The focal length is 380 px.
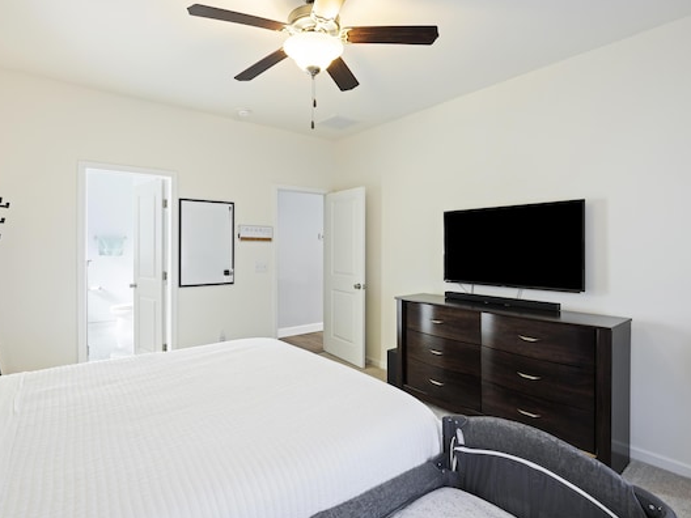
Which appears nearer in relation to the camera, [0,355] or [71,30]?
[71,30]

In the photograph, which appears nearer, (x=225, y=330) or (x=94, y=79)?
(x=94, y=79)

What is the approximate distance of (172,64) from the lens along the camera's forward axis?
2808mm

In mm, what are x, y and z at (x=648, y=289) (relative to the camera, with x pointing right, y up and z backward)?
(1944, -198, -2604)

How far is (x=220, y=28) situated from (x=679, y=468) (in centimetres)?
397

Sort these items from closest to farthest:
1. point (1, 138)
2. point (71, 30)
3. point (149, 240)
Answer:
point (71, 30)
point (1, 138)
point (149, 240)

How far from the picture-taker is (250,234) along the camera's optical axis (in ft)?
14.0

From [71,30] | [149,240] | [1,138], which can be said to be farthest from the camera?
[149,240]

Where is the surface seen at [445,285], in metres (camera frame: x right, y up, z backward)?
(0.95, -0.26, -3.72)

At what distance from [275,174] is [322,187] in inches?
27.5

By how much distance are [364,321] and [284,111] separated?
2451 millimetres

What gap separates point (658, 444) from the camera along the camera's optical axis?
2576mm

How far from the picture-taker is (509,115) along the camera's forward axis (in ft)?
10.7

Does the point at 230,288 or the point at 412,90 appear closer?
the point at 412,90

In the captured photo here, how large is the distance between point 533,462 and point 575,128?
2.50 metres

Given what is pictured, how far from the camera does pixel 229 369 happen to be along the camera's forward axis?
197 centimetres

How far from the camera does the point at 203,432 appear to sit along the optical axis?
1292mm

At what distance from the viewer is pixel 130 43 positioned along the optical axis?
2.49m

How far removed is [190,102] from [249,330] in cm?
247

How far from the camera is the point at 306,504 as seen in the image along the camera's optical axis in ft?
3.72

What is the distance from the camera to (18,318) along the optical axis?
2.90 metres

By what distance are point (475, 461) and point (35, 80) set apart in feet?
13.4

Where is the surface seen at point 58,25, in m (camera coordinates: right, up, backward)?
(-1.83, 1.48, -2.25)
